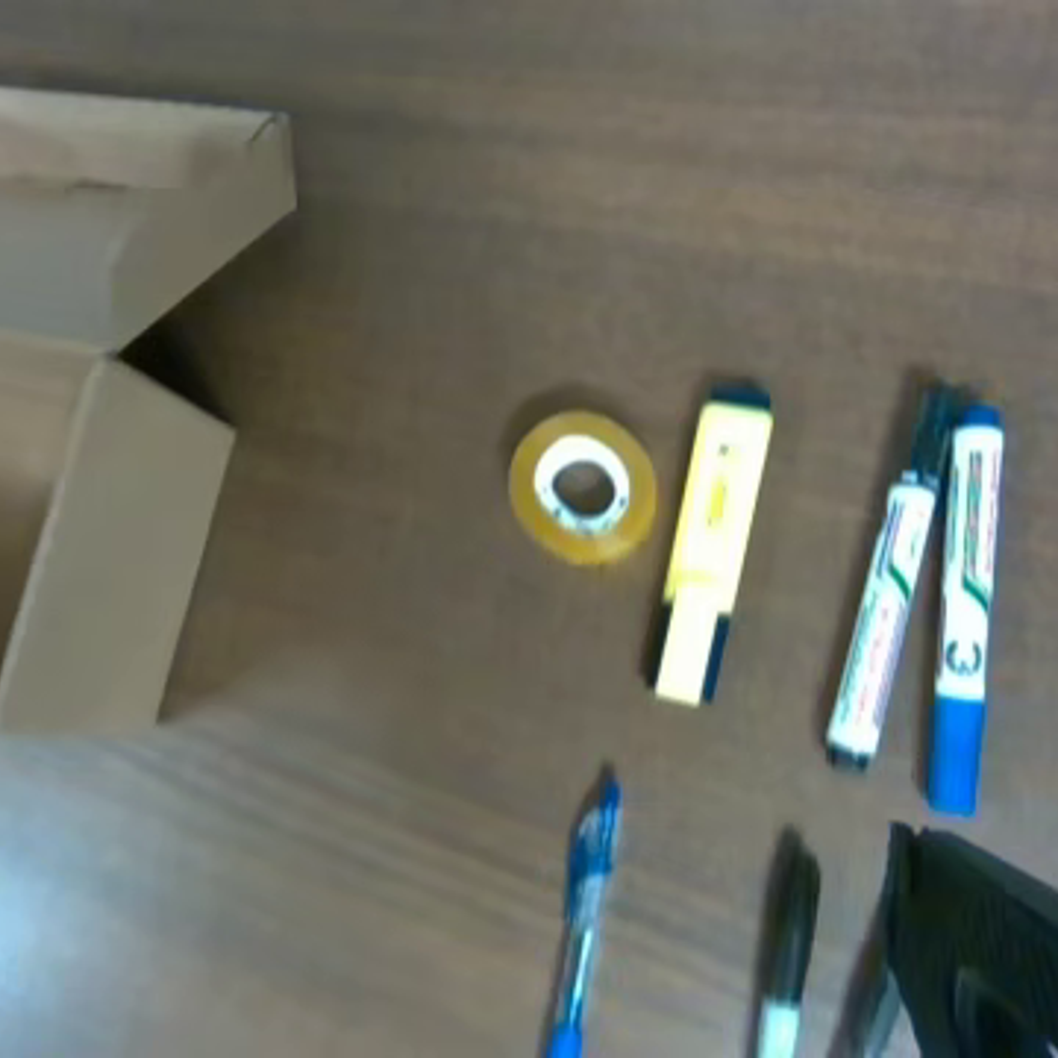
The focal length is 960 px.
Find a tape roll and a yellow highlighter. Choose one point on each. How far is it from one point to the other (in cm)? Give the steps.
Tape roll: pixel (574, 439), depth ≈ 36.3 cm
Yellow highlighter: pixel (739, 412), depth ≈ 35.1 cm
Gap across the image ≈ 6.0 cm
Depth gap = 36.3 - 35.1 = 1.2 cm
Straight-line distance = sqrt(gap across the image^2 + depth gap^2) = sqrt(6.0^2 + 1.2^2) = 6.1 cm
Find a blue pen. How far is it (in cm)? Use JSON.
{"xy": [589, 871], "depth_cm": 34.8}
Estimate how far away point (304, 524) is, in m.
0.407
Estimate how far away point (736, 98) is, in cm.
38.6
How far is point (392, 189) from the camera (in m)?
0.421
